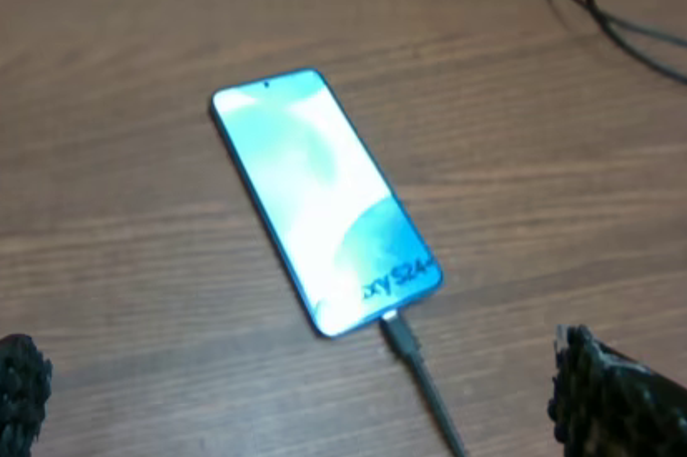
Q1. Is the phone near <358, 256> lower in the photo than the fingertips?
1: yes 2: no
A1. 2

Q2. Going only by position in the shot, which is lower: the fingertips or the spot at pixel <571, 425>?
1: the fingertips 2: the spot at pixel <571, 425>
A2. 2

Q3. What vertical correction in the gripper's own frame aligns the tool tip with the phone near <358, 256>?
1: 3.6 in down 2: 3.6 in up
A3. 1

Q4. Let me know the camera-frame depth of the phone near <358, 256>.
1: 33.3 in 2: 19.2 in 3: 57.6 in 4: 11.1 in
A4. 4

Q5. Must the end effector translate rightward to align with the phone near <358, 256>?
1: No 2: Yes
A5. 2

